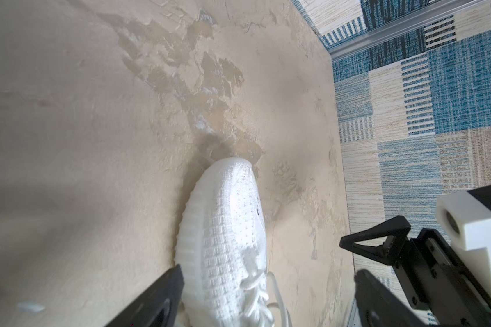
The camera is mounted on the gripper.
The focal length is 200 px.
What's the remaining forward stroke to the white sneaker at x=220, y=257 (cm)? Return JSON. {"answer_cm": 3.3}
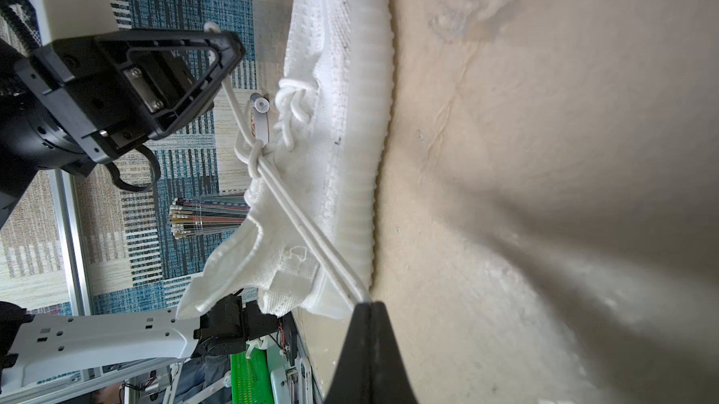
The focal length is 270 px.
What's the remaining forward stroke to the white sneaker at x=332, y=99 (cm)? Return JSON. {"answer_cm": 8.9}
